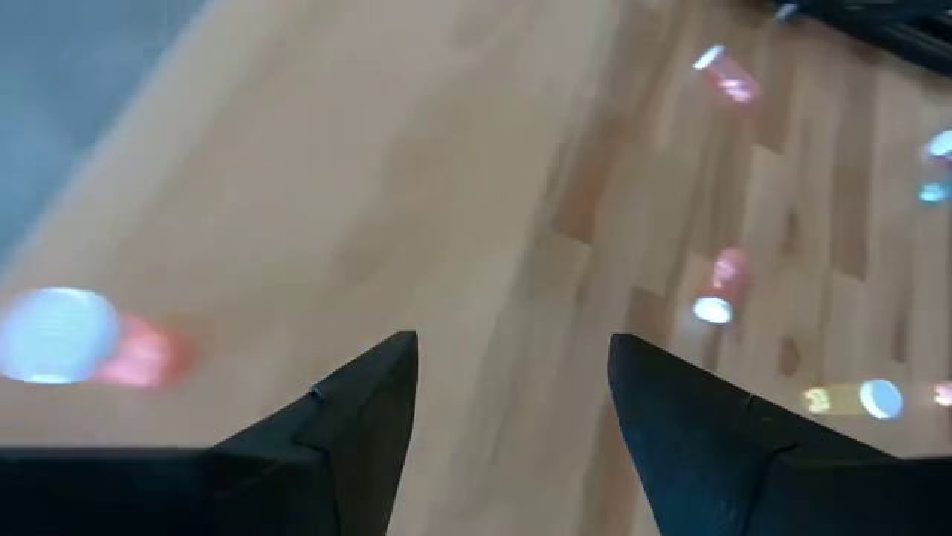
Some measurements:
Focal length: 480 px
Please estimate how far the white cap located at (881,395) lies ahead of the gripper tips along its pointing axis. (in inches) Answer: The forward offset of the white cap located at (881,395) from the gripper's fingertips along the approach axis is 7.6 in.
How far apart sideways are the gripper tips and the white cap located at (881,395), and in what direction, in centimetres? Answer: Lining my fingers up with the white cap located at (881,395) takes a sideways move of 27.6 cm right.
